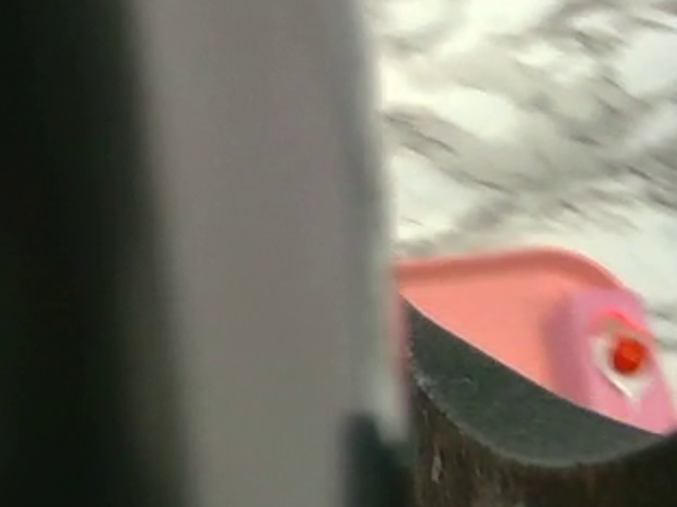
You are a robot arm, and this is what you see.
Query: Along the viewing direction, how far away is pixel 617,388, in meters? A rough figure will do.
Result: Somewhere near 0.33 meters.
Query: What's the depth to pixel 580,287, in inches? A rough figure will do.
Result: I'd estimate 15 inches.
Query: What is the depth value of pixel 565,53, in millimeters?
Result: Approximately 451 millimeters.
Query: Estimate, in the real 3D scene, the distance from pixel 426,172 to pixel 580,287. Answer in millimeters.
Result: 86 millimeters or so.
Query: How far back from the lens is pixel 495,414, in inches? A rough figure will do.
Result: It's about 3 inches away.
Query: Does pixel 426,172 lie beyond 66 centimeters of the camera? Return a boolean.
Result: False
